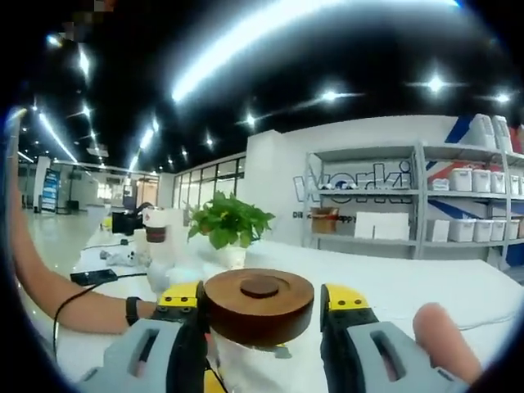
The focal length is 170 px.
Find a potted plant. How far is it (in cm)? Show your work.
Pixel: (232, 223)
Edge pixels: (202, 206), (252, 242)
Size in the image = sqrt((252 - 202)**2 + (242 - 206)**2) = 62 px
Real size ~ 27.1 cm
Distance = focal length * real size / size in the image = 170 * 27.1 / 62 = 74.3 cm
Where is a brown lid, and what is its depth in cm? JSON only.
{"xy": [259, 306], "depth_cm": 7.9}
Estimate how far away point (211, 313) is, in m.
0.078
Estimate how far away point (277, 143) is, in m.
3.283
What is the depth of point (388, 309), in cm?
28.7
